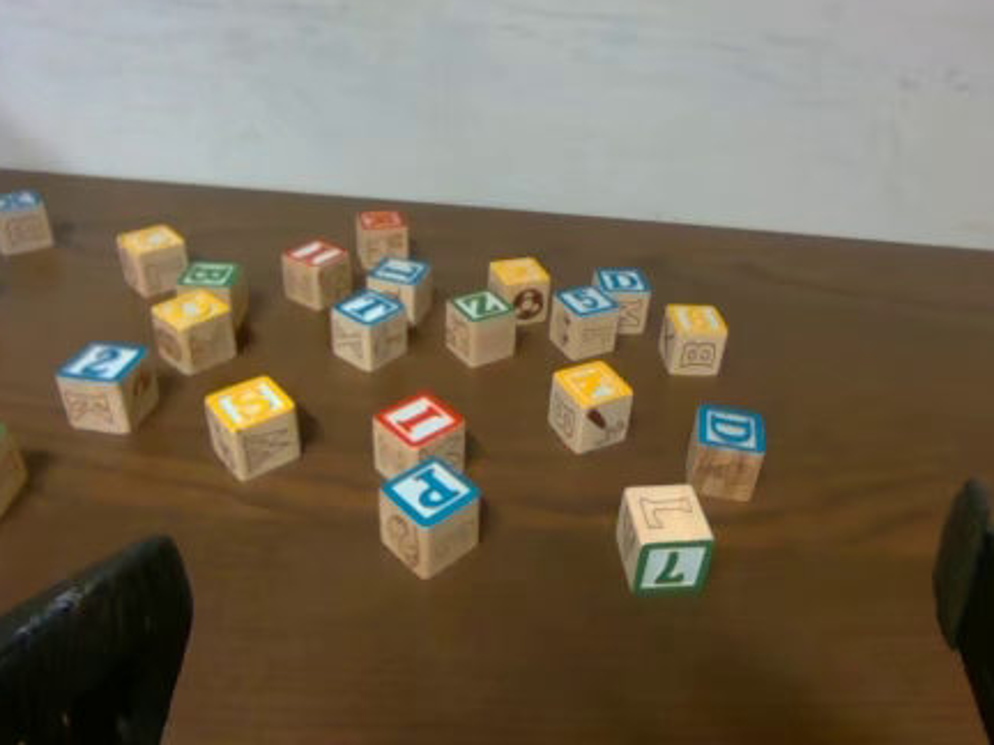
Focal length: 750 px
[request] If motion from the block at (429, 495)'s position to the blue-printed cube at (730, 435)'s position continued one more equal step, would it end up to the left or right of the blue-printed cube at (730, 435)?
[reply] right
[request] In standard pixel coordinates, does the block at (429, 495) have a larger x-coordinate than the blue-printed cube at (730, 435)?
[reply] no
